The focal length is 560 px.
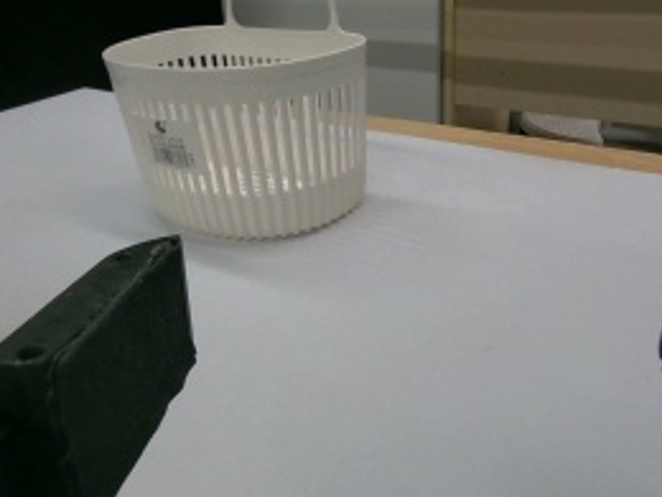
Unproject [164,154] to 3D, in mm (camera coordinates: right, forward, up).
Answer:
(-91, 310, 52)

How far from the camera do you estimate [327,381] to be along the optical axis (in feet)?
0.728

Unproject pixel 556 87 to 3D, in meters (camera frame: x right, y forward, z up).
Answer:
(0.573, 1.347, 0.407)

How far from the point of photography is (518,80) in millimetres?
1390

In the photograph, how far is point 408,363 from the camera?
0.740 feet

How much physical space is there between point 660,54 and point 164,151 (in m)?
1.270

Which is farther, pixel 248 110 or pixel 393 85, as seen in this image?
pixel 393 85

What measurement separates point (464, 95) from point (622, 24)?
1.413 feet

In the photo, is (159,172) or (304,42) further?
(304,42)

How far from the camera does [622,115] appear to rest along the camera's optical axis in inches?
50.88

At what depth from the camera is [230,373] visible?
9.11 inches

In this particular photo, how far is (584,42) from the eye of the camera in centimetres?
125.4

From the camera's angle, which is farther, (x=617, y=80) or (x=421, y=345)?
(x=617, y=80)

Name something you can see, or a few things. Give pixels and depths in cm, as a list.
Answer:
- basket (243, 138): 28.8 cm

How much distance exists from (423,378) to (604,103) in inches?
52.19

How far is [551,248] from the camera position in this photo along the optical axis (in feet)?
0.950

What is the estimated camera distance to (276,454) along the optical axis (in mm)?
193

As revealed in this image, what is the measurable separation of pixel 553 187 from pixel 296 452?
0.826 ft
